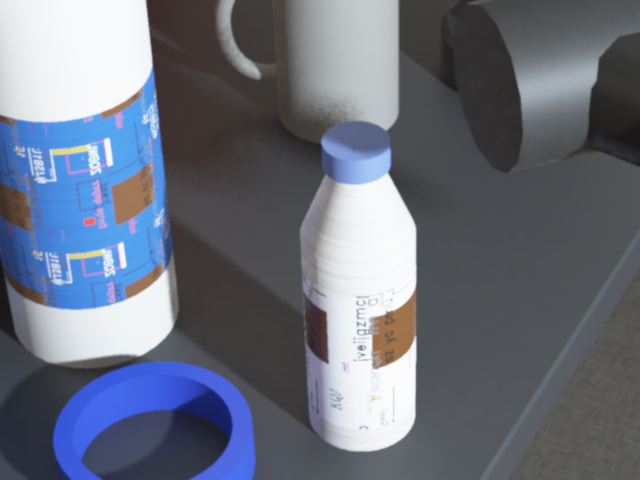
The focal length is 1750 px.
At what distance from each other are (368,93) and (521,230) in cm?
12.8

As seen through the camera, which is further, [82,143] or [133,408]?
[133,408]

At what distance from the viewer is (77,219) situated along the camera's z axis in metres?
0.840

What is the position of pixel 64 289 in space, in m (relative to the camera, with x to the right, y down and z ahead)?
(-0.127, 0.025, 0.867)

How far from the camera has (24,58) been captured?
0.782m

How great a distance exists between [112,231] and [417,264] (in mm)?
188

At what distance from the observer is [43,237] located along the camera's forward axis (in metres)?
0.848

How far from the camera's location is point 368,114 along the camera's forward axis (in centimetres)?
103.8

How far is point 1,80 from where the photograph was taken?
79.5cm

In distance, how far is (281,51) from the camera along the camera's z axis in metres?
1.028

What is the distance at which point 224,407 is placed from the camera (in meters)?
0.848

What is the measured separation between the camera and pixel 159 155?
863 millimetres

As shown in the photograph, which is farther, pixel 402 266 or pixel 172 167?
pixel 172 167

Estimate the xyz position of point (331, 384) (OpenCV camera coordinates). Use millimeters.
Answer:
(5, 68, 826)

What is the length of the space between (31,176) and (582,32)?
292 mm

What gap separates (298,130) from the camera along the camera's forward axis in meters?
1.051

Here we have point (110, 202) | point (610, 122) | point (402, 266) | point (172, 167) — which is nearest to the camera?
point (610, 122)

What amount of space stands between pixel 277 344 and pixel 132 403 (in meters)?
0.087

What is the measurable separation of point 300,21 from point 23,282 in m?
0.235

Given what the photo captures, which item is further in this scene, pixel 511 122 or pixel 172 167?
pixel 172 167

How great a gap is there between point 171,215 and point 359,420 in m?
0.217

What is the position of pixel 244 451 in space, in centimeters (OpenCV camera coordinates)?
(-3.5, 9.9, 81.7)

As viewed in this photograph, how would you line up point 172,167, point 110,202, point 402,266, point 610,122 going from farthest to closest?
point 172,167, point 110,202, point 402,266, point 610,122
